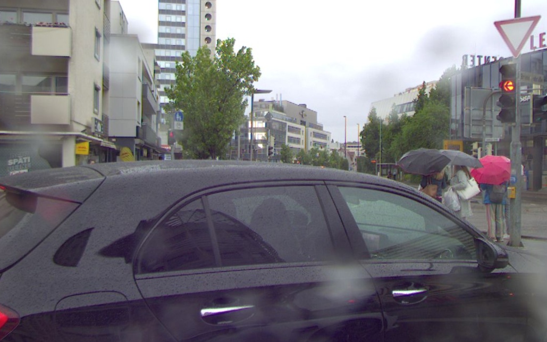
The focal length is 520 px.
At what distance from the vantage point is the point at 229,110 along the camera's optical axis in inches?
1218

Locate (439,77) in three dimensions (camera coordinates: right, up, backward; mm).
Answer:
(23603, 12755, -75237)

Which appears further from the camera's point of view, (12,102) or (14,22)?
(12,102)

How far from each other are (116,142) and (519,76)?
22.5 m

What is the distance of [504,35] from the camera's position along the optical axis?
10.2 metres

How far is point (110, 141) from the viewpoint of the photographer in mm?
25905

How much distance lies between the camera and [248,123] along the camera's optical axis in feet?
107

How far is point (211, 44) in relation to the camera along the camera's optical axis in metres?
32.2

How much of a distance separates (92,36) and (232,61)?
8.05 metres

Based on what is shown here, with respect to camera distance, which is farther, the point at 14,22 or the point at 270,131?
the point at 270,131

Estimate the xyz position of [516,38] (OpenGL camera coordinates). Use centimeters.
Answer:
(459, 242, -1001)

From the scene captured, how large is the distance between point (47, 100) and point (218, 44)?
12.5 metres

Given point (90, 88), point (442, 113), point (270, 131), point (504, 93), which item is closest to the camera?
point (90, 88)

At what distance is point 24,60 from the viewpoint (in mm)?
22904

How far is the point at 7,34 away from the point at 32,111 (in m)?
3.22

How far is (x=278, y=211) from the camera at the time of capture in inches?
126

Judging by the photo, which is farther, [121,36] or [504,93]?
[504,93]

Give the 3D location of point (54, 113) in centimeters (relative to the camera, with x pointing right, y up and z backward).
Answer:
(-913, 230, -2140)

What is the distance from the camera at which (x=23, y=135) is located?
69.4ft

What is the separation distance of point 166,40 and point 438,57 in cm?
1172

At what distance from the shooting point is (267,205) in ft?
10.2

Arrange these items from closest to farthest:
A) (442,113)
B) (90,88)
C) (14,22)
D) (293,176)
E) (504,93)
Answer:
(293,176) → (14,22) → (90,88) → (504,93) → (442,113)

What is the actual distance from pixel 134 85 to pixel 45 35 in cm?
1098
